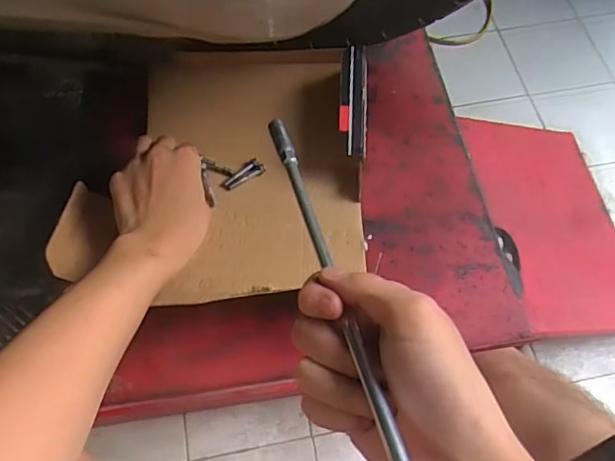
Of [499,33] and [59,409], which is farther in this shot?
[499,33]

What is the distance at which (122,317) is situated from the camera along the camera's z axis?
342 mm

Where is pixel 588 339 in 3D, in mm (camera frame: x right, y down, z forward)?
(467, 181, 899)

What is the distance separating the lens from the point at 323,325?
10.35 inches

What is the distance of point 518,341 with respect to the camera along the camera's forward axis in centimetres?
45.5

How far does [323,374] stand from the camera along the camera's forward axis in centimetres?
25.9

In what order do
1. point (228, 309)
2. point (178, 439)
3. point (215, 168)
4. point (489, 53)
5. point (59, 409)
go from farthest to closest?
1. point (489, 53)
2. point (178, 439)
3. point (215, 168)
4. point (228, 309)
5. point (59, 409)

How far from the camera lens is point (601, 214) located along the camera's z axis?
0.98 meters

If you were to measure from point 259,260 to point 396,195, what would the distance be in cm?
14.8

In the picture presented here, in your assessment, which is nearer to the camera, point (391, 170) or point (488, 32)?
point (391, 170)

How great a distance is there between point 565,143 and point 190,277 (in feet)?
2.81

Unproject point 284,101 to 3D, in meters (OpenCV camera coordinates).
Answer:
(-0.023, -0.127, 0.531)

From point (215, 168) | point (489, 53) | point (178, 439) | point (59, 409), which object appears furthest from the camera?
point (489, 53)

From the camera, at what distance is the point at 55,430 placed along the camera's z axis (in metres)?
0.28

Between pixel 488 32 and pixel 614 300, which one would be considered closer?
pixel 614 300

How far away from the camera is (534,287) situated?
0.86m

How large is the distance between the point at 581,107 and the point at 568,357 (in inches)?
20.59

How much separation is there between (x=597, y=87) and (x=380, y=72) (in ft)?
2.42

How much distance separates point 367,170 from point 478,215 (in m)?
0.11

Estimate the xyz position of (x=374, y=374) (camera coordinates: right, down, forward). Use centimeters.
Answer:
(3.0, 6.4, 24.1)

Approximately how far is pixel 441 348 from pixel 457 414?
0.088ft

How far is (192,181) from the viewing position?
44.1 cm

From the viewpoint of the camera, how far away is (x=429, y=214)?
1.673 feet
